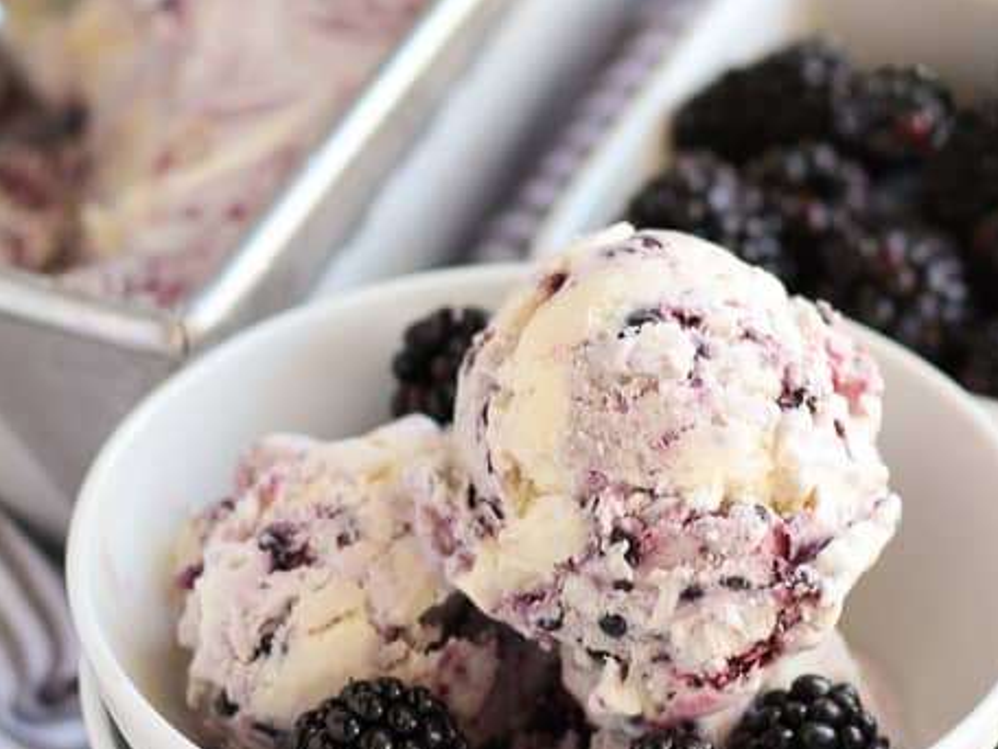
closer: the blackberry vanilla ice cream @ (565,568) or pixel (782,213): blackberry vanilla ice cream @ (565,568)
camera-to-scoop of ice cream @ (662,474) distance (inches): 17.1
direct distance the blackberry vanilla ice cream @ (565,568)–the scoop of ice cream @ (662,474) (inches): 0.7
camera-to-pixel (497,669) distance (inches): 18.3
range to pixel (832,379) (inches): 17.8
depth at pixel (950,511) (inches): 19.0
